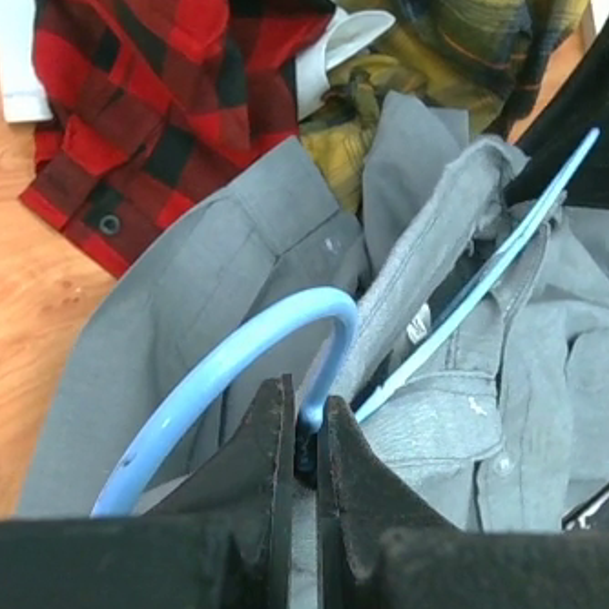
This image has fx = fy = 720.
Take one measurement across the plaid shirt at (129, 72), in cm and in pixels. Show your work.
Physical size ~ 16.0 cm
Endpoints: (37, 71), (292, 75)
Size in pixels = sqrt((292 - 37)**2 + (75 - 71)**2) = 255 px
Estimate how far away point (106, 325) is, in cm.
36.7
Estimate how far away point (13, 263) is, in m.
0.425
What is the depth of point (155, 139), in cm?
45.0
